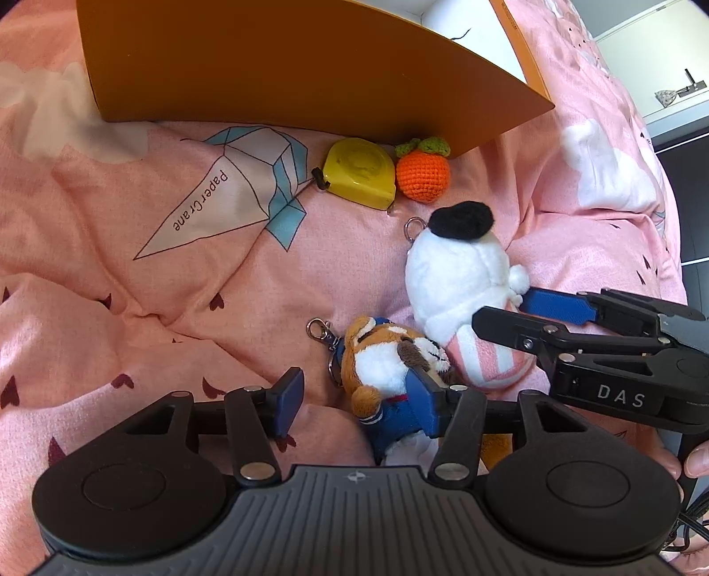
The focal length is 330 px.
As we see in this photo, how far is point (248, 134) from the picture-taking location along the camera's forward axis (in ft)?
0.65

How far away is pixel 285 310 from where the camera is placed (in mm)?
200

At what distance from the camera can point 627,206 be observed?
266 mm

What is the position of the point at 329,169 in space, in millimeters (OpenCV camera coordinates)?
(-18, -88, 218)

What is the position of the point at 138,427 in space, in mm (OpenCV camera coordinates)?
(-57, 35, 69)

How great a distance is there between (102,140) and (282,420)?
188 millimetres

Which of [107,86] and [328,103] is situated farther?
[328,103]

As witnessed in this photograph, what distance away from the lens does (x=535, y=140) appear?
0.27m

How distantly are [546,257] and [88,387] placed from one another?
1.024 feet

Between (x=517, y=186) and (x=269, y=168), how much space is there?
0.752 ft

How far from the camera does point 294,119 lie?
0.20 meters

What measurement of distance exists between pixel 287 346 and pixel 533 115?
0.807ft

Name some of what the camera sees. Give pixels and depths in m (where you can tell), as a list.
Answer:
- yellow tape measure [361,173]: 0.224 m
- small fox plush keychain [390,363]

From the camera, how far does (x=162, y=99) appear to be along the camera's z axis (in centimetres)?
14.9

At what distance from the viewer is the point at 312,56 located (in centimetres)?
14.3

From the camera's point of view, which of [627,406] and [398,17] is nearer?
[627,406]

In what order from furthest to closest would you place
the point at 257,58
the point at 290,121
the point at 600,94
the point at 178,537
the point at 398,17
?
the point at 600,94, the point at 290,121, the point at 257,58, the point at 398,17, the point at 178,537

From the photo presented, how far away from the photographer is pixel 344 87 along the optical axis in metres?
0.17
